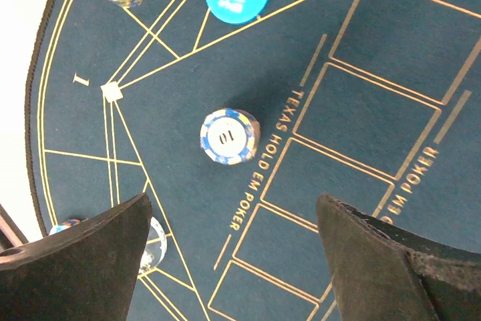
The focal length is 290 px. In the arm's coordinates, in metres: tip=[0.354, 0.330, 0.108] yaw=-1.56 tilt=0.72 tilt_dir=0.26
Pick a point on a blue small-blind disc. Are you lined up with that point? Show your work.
Blue small-blind disc: pixel (236, 16)
Where the gripper would land if lowered straight down: (258, 164)
Gap right in the picture: about -0.017 m
Gap up in the picture: about 0.115 m
Picture right, in the arm's axes = (cos(yaw), sin(yaw)) = (cos(-1.56), sin(-1.56)) = (0.011, -1.000)
Picture up, in the arm's axes = (-sin(yaw), cos(yaw)) = (1.000, 0.011)
Move = gap right * picture right + gap up * picture up = -0.017 * (0.011, -1.000) + 0.115 * (1.000, 0.011) = (0.115, 0.018) m
Target = tip + move = (0.354, 0.330) + (0.115, 0.018) = (0.469, 0.348) m
Distance to move = sqrt(0.115^2 + 0.018^2) = 0.116 m
Lined up (within 0.02 m)? 0.116 >= 0.02, so no
